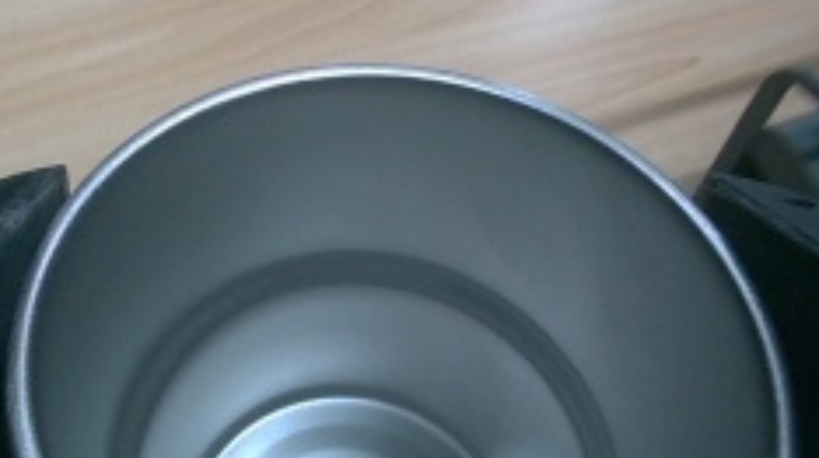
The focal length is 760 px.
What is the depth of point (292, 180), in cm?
9.7
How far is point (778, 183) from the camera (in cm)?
17.9
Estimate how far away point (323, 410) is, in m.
0.122
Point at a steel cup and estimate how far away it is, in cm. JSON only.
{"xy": [337, 295], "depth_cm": 11.1}
